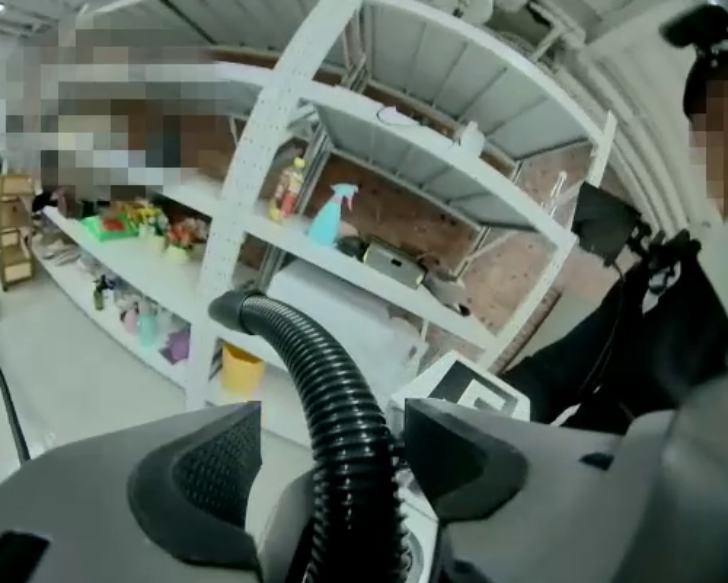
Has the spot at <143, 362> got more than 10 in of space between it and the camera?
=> yes
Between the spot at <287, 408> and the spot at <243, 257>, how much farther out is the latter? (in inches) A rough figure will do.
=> I'd say 11 in.
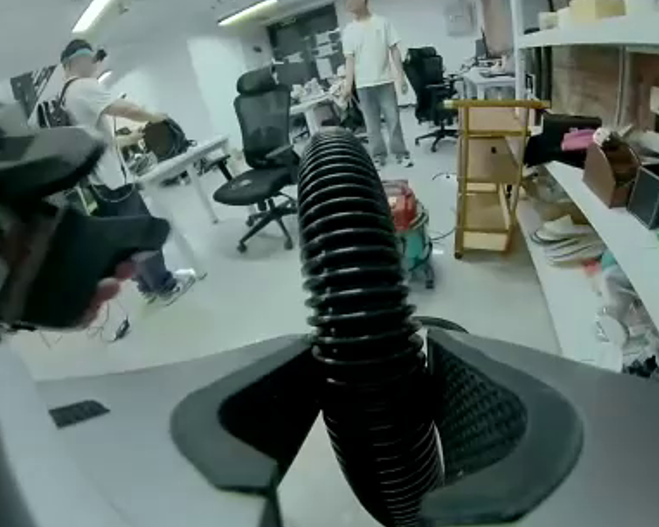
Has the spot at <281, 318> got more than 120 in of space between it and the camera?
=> no
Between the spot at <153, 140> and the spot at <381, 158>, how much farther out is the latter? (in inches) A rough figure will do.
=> I'd say 44 in.
